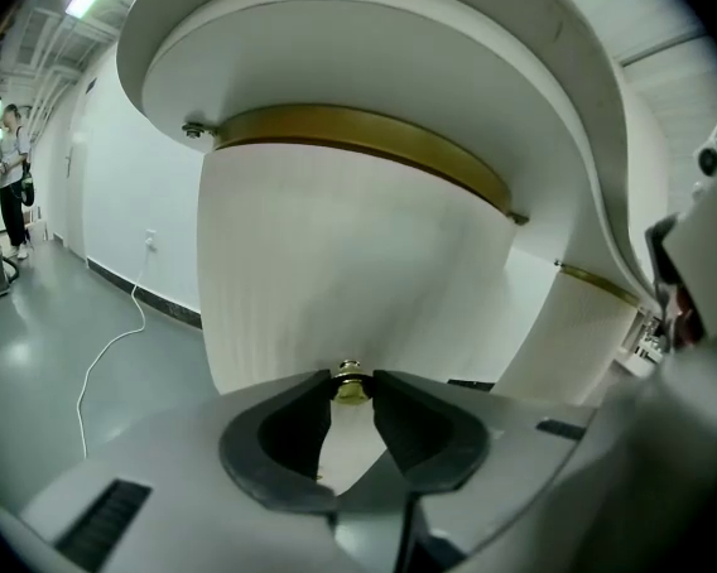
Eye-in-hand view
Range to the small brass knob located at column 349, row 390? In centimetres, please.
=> 9.9 centimetres
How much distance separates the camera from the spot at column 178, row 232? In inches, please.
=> 25.7 inches
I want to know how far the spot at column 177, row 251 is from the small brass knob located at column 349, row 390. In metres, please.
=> 1.059 metres
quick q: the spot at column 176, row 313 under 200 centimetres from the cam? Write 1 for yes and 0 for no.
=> 1
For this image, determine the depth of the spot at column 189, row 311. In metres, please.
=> 0.816 metres
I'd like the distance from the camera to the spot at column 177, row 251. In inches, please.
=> 26.9 inches
